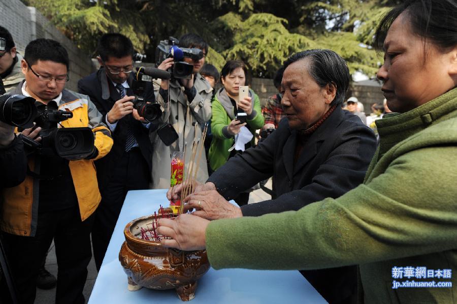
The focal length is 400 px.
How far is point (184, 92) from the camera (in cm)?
201.2
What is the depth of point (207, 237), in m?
0.876
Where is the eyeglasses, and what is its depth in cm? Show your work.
Position in the image: (48, 78)
Endpoints: (25, 61), (66, 82)
Size in pixels = sqrt((66 - 25)^2 + (82 - 61)^2) = 46 px
True size ≈ 17.9 cm
Depth = focal length * true size / size in pixels = 400 * 17.9 / 46 = 155.7 cm
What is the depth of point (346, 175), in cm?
115.5
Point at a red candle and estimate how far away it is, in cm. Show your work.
Position in the image: (176, 177)
Endpoints: (174, 212), (177, 152)
Size in pixels = sqrt((177 - 174)^2 + (212 - 152)^2) = 60 px
True size ≈ 23.0 cm
Depth = focal length * true size / size in pixels = 400 * 23.0 / 60 = 153.3 cm
